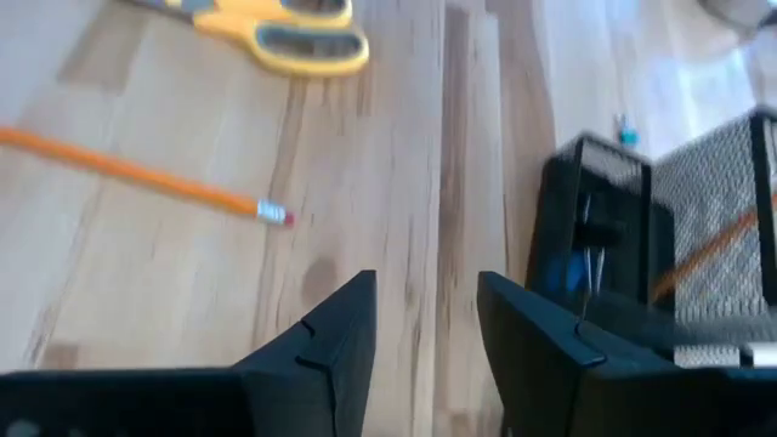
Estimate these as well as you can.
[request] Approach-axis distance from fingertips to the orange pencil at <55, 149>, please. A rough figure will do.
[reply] about 0.09 metres
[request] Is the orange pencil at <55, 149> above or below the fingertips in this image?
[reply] above
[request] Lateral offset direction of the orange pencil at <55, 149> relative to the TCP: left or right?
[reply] left
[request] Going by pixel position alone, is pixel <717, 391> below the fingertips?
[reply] yes
